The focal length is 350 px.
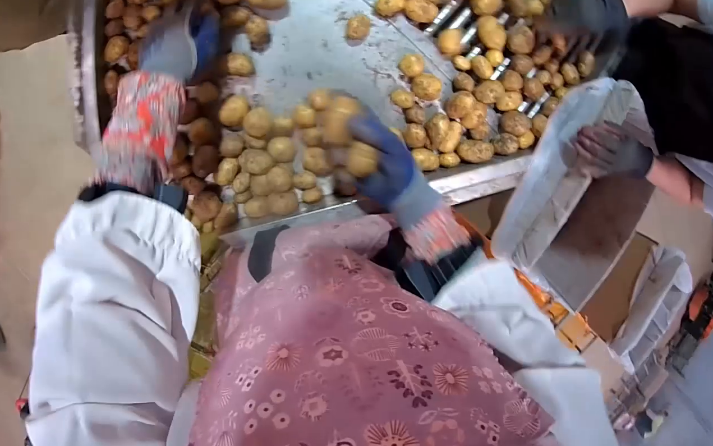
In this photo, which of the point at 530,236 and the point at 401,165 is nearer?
the point at 401,165

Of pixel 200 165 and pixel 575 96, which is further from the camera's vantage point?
pixel 575 96

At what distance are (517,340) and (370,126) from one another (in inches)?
10.70

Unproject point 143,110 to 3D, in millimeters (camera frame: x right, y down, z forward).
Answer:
(-197, -106, 266)

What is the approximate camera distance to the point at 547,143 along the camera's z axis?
546 mm

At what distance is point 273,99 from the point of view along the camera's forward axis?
1.600 ft

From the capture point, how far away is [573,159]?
1.786ft

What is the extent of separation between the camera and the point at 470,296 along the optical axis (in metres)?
0.38

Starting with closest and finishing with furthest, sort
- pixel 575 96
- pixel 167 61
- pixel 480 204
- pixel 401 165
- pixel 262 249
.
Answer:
pixel 167 61, pixel 401 165, pixel 262 249, pixel 575 96, pixel 480 204

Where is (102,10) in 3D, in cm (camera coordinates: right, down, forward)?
(-35.3, -30.6, 32.0)

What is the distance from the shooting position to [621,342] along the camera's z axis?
0.91m

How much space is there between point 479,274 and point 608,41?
1.983 ft

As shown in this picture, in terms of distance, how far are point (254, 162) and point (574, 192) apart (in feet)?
1.81

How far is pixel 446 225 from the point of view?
40.3 cm

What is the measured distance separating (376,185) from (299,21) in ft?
0.90

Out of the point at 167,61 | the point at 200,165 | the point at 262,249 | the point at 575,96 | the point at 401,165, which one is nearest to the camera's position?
the point at 167,61

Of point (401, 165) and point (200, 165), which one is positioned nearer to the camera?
point (401, 165)

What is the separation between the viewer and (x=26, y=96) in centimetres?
82.3

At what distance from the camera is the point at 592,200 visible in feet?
2.43

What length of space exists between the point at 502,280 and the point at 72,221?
446mm

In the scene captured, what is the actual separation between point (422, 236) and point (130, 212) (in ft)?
1.02

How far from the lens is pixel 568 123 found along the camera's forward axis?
53.8 centimetres

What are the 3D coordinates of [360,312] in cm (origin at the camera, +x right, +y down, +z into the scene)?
(0.4, 6.7, 25.4)
